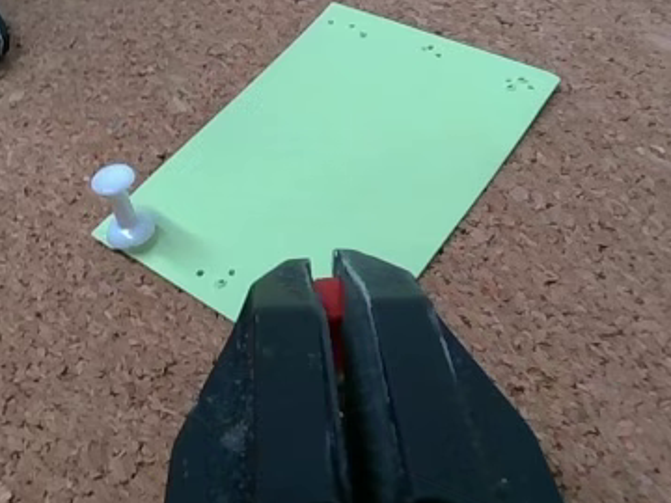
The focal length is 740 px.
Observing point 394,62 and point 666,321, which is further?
point 394,62

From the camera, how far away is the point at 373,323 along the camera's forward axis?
0.264 feet

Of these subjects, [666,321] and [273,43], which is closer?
[666,321]

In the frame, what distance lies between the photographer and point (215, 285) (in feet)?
0.38

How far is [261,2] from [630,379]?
0.362 feet

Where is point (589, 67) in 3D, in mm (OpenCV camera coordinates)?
(49, -36, 146)

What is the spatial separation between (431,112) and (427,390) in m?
0.08

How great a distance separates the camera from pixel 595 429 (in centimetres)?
10.0

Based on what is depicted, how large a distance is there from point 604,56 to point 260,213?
77 mm

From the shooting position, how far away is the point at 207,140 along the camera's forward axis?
13.5 centimetres

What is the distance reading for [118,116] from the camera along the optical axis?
0.461ft

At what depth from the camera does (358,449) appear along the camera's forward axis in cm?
7.1

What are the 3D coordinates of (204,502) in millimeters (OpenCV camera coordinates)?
(-11, 21, 61)

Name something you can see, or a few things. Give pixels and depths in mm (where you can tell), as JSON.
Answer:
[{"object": "red pushpin", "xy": [328, 300]}, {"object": "green note", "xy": [340, 159], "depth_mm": 131}]

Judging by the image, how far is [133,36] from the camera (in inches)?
6.22

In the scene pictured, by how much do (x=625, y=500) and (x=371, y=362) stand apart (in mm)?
41

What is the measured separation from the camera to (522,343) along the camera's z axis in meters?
0.11

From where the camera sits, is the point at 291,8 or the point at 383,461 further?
the point at 291,8
